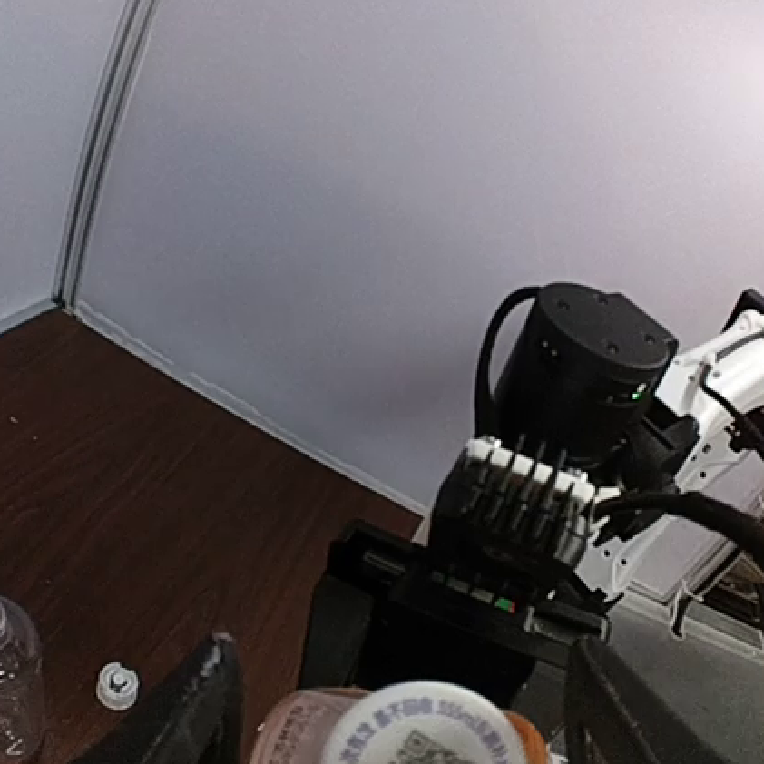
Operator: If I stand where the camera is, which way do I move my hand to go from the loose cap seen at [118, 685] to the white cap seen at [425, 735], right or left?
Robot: right
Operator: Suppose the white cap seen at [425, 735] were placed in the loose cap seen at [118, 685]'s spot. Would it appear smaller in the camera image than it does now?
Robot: yes
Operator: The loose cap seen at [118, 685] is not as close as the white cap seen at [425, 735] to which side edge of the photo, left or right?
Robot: right
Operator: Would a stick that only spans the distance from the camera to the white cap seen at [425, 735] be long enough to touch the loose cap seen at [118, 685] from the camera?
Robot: no
